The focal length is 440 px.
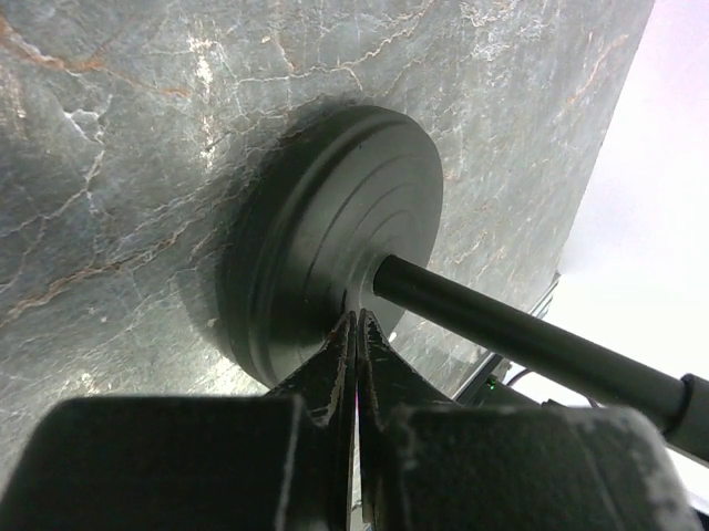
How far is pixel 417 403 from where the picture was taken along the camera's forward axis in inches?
2.96

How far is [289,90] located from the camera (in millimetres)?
124

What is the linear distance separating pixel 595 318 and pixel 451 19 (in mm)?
633

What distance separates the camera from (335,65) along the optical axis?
0.443 feet

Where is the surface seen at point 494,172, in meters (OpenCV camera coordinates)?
(0.087, -0.062, 0.281)

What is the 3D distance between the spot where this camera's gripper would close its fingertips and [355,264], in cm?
2.0

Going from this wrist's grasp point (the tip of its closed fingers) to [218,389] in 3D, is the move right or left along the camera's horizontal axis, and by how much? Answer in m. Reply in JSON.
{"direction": "left", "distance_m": 0.047}

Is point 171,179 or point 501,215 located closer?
point 171,179

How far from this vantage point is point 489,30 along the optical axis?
0.205 metres

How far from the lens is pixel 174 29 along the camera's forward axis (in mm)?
93

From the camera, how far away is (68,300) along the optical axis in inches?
3.82

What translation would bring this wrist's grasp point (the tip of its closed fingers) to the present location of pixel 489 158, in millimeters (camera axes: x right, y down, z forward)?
(80, -85, 116)

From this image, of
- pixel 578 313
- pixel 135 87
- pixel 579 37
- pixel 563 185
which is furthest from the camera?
pixel 578 313

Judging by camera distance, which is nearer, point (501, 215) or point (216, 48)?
point (216, 48)

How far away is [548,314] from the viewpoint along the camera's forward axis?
0.732 meters

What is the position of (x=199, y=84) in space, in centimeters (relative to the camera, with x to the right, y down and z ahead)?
(-3.8, -4.3, 10.2)

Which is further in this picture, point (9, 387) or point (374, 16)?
point (374, 16)

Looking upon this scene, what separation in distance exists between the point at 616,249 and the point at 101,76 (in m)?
0.674

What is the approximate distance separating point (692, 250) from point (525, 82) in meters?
0.456

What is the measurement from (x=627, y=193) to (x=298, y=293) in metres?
0.596

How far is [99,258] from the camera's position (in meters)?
0.099

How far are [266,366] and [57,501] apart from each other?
0.356ft

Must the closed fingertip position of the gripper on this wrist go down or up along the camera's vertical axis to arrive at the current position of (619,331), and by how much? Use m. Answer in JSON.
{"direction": "down", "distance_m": 0.081}

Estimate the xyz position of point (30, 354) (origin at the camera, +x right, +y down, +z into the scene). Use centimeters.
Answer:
(-7.3, 1.9, 9.5)

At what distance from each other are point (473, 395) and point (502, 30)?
0.358m

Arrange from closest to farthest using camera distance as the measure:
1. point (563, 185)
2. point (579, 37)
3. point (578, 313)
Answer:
point (579, 37)
point (563, 185)
point (578, 313)

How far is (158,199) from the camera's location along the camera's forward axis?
105 millimetres
